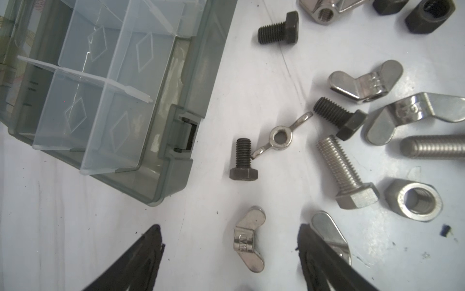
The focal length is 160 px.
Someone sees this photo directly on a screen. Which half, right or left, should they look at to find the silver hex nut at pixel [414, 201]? Right
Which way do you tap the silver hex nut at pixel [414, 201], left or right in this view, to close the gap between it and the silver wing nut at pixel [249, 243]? Left
